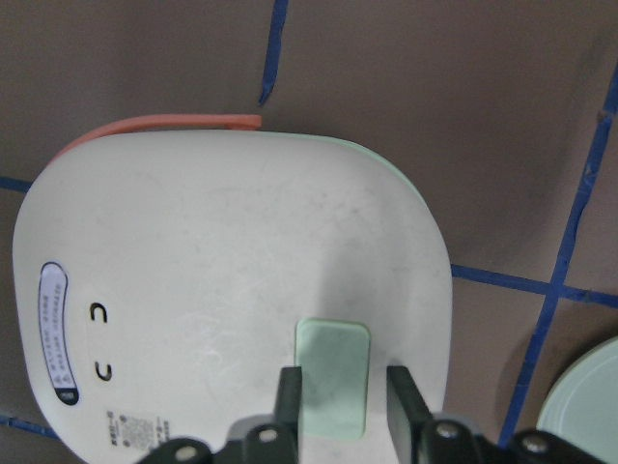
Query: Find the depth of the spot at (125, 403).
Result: Approximately 186 millimeters.
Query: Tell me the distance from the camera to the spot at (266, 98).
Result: Approximately 339 millimeters.
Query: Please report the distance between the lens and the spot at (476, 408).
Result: Approximately 373 millimeters.
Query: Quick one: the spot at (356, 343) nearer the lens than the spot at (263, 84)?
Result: Yes.
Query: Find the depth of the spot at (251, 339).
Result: Approximately 176 millimeters.
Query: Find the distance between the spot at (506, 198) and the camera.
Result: Approximately 335 millimeters.
